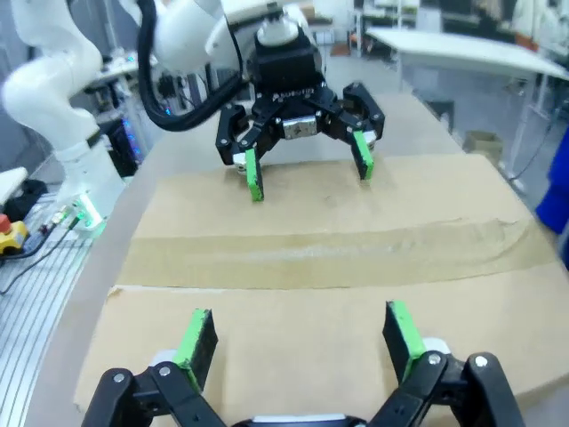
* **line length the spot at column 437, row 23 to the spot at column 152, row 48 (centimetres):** 436.0
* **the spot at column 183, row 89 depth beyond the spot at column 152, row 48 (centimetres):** 170.0
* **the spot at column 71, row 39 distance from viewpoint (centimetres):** 43.4
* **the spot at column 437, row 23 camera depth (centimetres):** 329.6
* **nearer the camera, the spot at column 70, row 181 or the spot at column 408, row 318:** spot at column 408, row 318
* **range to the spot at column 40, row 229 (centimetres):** 63.9
